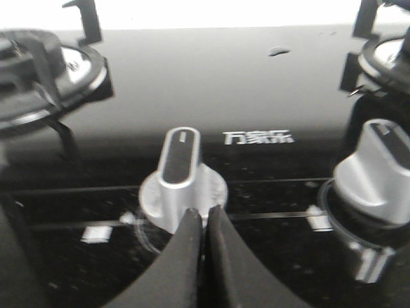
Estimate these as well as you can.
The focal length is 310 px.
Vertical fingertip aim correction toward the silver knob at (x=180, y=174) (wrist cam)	Up
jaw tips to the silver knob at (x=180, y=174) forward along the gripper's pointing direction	1 in
